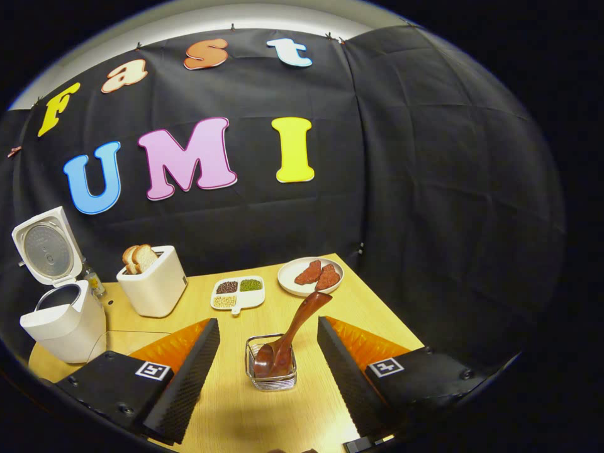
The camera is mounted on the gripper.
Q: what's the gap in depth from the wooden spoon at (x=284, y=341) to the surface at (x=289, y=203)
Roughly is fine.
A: 584 mm
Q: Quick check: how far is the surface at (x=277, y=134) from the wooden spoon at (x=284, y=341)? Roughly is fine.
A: 782 mm
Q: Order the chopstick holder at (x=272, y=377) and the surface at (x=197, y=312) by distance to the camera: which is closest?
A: the chopstick holder at (x=272, y=377)
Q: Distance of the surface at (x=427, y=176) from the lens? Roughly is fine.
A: 692 mm
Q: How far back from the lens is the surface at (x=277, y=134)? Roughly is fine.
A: 737 mm
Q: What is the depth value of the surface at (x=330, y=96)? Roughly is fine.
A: 776 mm
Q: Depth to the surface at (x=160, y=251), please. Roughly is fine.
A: 506 mm
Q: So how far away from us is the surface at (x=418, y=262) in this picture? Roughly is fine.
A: 781 mm
